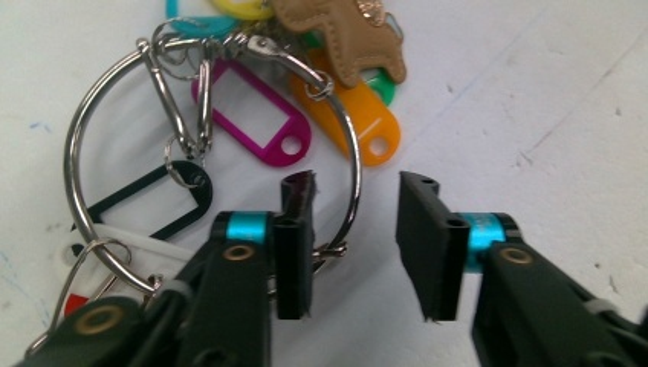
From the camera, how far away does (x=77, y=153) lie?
3.77 inches

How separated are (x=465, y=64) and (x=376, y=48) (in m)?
0.039

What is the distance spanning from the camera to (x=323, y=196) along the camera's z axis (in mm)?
114

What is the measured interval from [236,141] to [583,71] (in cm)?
14.0

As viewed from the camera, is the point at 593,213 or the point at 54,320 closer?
the point at 54,320

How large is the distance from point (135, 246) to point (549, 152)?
0.494 feet

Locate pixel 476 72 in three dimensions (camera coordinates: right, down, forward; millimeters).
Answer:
(60, -43, 128)

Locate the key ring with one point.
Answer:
[349,162]

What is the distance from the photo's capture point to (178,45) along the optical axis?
0.322 ft

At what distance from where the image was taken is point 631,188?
0.415ft

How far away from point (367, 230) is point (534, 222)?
0.062m

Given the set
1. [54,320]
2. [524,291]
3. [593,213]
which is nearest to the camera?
[524,291]

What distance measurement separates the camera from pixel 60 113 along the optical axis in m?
0.111

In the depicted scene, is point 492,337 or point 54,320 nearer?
point 492,337

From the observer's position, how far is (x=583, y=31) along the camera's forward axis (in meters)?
0.136

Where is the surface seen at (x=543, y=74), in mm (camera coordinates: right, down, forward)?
(88, -43, 131)

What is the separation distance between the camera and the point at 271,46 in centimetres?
10.2

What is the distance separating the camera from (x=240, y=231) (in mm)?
74
